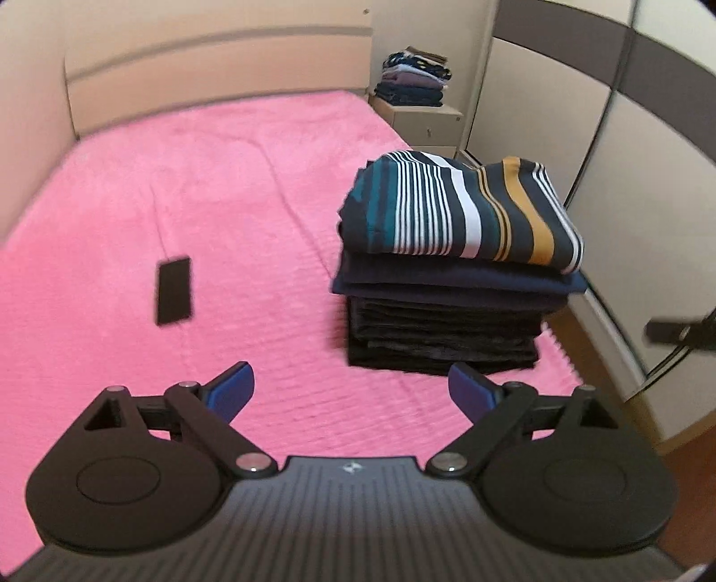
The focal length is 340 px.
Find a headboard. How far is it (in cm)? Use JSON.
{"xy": [245, 49], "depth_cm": 119.4}
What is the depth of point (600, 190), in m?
1.108
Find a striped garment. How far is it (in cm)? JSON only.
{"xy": [414, 203], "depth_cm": 41.1}
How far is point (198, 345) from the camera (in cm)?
53.4
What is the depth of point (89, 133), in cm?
114.4
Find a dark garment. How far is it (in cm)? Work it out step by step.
Position in the image: (361, 267)
Endpoints: (463, 288), (465, 259)
Size in pixels = sqrt((465 - 463)^2 + (288 - 259)^2) = 29 px
Actual size: about 3.6 cm
Depth = focal length * actual size / size in pixels = 340 * 3.6 / 29 = 42.2 cm
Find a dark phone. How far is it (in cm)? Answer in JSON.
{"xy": [172, 273], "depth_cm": 63.1}
